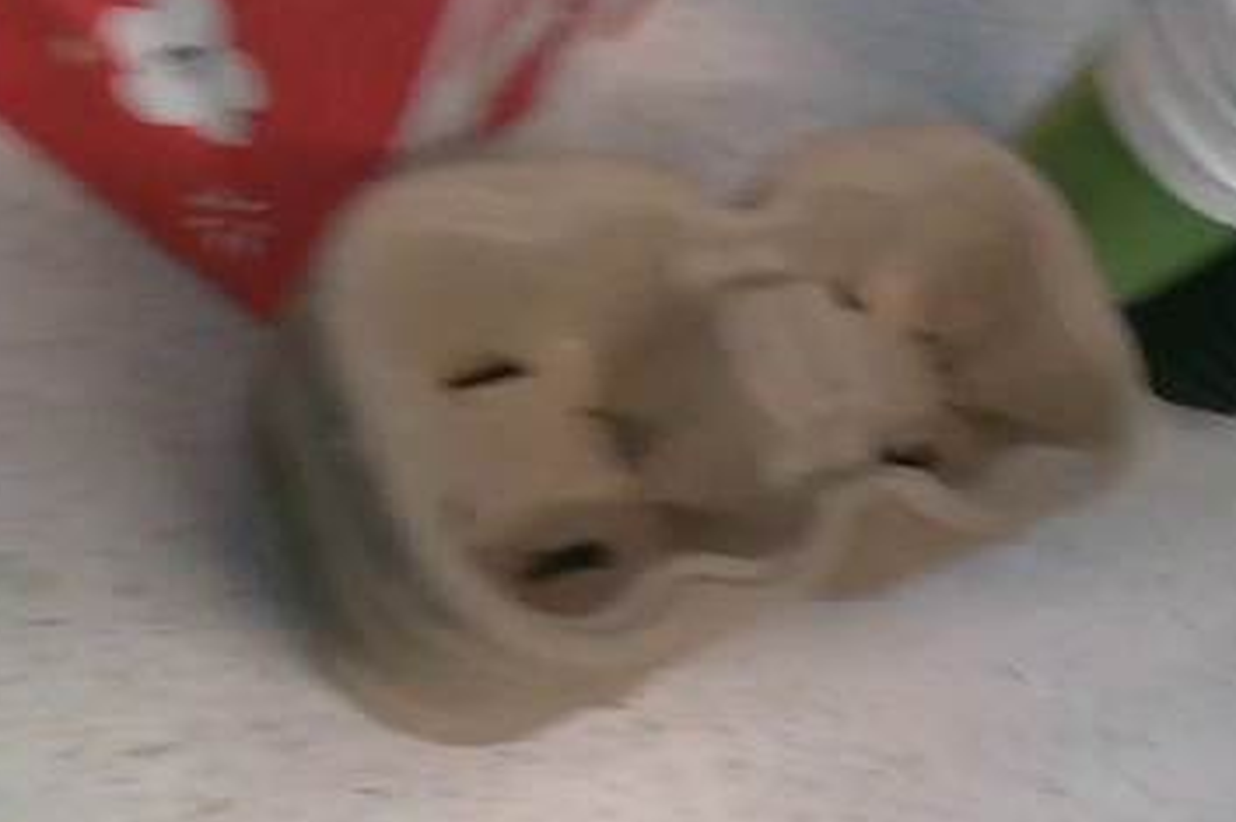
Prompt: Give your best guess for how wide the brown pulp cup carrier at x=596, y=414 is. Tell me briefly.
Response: 0.100 metres, roughly.

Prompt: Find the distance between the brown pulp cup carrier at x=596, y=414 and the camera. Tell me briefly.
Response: Estimated at 0.316 metres.

